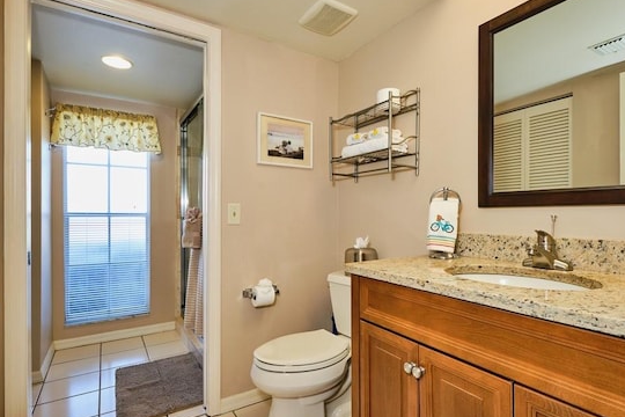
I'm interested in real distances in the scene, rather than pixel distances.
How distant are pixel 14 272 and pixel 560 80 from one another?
2.27 metres

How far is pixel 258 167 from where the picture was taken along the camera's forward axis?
2.03 metres

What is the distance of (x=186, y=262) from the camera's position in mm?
3093

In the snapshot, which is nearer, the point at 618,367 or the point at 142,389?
the point at 618,367

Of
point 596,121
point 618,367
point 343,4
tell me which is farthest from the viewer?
point 343,4

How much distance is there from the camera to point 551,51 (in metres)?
1.19

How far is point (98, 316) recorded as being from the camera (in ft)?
9.77

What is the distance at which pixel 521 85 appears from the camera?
1.27m

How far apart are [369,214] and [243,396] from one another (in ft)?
4.18

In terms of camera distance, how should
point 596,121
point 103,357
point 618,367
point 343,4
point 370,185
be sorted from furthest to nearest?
1. point 103,357
2. point 370,185
3. point 343,4
4. point 596,121
5. point 618,367

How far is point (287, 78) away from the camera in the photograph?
2114mm

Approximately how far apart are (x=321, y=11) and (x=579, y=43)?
1.13m

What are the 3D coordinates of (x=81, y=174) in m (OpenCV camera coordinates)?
(-1.94, -0.29, 2.89)

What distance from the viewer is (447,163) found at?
155 cm

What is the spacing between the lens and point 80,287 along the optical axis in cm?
292

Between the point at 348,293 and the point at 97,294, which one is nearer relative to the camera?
the point at 348,293

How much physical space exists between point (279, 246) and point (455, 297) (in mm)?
1341

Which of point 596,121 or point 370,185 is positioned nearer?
point 596,121

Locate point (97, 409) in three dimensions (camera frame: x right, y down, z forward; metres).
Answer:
(-1.20, 1.13, 1.97)

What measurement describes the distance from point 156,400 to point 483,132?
2.26 metres

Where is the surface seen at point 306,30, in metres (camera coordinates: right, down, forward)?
(-0.03, -1.03, 1.91)

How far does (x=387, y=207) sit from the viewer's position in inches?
74.7

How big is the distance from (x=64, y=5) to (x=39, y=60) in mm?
980
